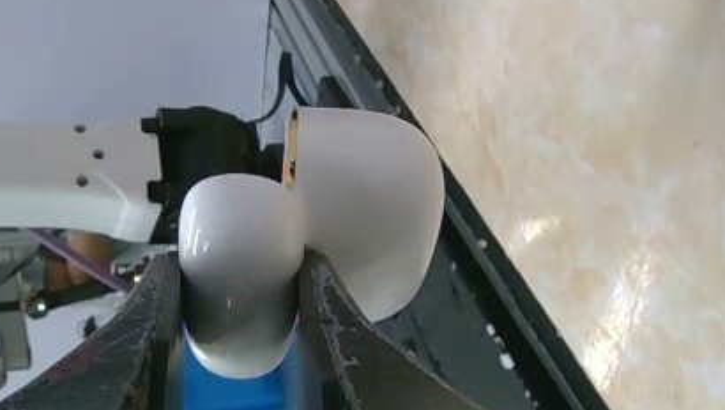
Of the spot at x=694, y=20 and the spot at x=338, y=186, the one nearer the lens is the spot at x=338, y=186.
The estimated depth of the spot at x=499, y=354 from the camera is 14.7 inches.
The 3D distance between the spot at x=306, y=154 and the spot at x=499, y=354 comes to 9.7 inches.
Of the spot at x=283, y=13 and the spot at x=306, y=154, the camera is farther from the spot at x=283, y=13.
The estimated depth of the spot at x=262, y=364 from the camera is 5.8 inches.
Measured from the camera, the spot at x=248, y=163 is 19.2 inches away.
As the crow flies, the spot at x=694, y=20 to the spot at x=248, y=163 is 12.0 inches.
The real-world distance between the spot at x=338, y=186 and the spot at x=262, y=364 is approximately 1.5 inches.
